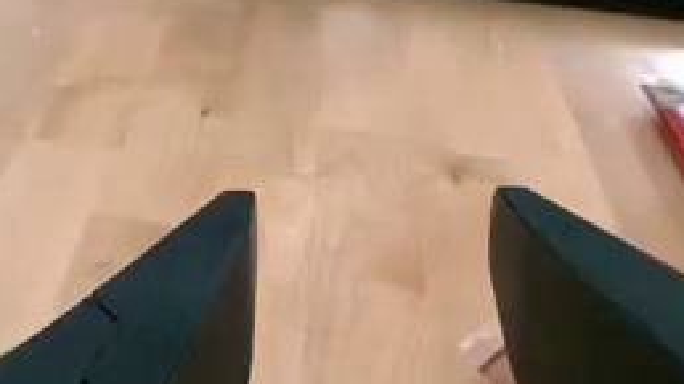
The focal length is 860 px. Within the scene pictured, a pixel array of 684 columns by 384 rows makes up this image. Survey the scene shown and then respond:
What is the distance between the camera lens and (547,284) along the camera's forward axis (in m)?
0.087

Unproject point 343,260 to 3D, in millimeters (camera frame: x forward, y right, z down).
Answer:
(367, 0, 28)

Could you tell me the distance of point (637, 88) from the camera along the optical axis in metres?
0.526

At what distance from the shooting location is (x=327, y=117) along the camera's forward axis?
1.485 feet

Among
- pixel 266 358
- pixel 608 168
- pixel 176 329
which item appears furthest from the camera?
pixel 608 168

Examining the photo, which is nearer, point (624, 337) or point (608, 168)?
point (624, 337)

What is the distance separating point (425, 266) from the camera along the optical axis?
0.371 metres

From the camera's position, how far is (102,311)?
7.3 centimetres

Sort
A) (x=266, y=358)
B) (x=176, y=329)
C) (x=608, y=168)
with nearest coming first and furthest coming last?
(x=176, y=329) → (x=266, y=358) → (x=608, y=168)

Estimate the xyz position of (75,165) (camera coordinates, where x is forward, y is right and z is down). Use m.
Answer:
(0.393, -0.124, -0.012)

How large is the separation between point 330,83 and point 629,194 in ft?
0.548

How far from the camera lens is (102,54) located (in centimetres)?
47.6

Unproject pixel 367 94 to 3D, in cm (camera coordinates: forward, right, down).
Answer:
(47.8, 1.3, -5.5)

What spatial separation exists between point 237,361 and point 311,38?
44.4 centimetres

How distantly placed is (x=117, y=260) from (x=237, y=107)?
0.130m

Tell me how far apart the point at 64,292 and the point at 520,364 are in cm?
26.7

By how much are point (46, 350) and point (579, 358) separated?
0.153ft

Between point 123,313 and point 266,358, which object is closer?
point 123,313

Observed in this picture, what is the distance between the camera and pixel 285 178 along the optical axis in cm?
40.5

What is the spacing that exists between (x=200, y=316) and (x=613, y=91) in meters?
0.483

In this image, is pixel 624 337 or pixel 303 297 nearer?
pixel 624 337

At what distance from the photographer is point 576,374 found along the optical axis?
3.25 inches

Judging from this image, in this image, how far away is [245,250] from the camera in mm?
94
